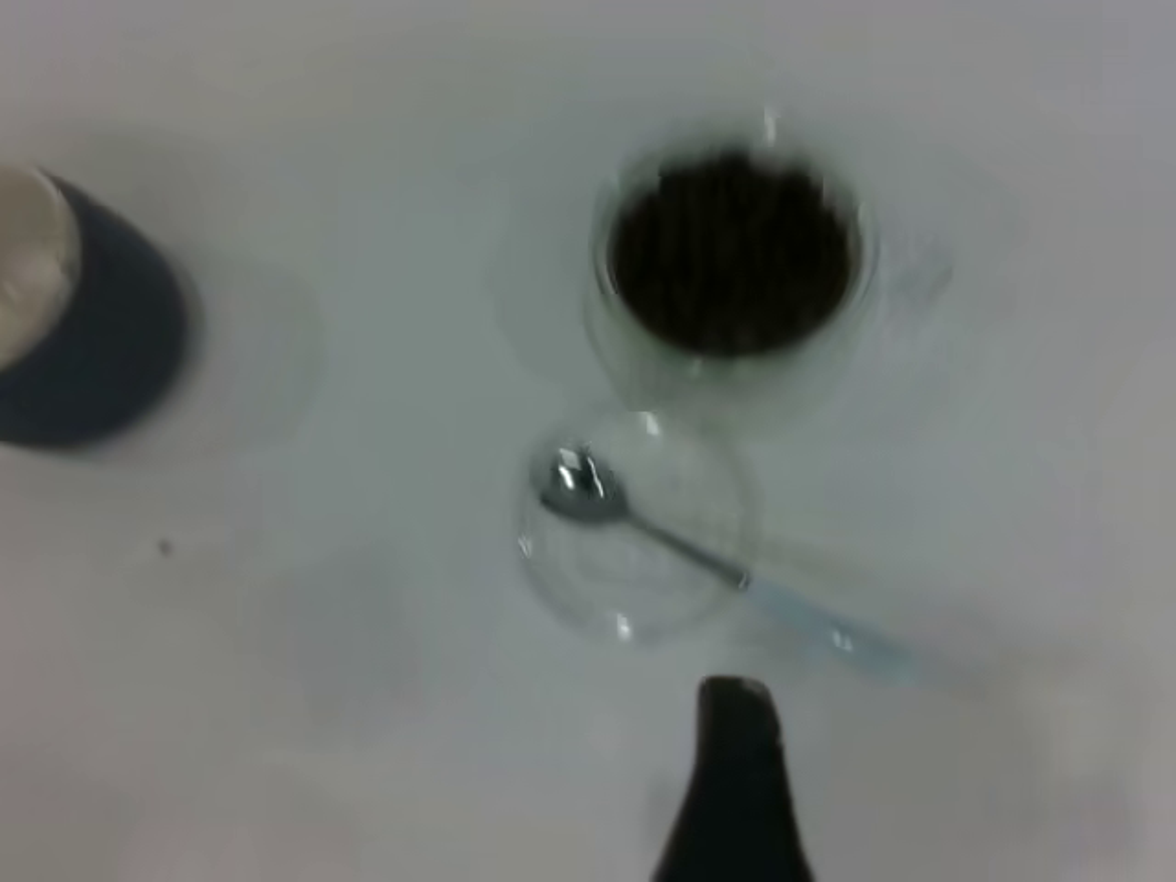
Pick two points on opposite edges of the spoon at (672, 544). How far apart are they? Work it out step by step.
Actual span ≈ 14.2 cm
Endpoints: (537, 459), (873, 671)
Apparent span = √((873 - 537)² + (671 - 459)²) = 397 px
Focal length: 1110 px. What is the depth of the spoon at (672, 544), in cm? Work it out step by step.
Distance from the camera = focal length × actual span / apparent span = 1110 × 14.2 / 397 = 39.7 cm
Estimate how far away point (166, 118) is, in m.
0.468
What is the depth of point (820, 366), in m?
0.421
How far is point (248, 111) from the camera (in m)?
0.466
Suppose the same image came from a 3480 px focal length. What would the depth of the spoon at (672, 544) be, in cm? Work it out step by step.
Distance from the camera = focal length × actual span / apparent span = 3480 × 14.2 / 397 = 124.5 cm
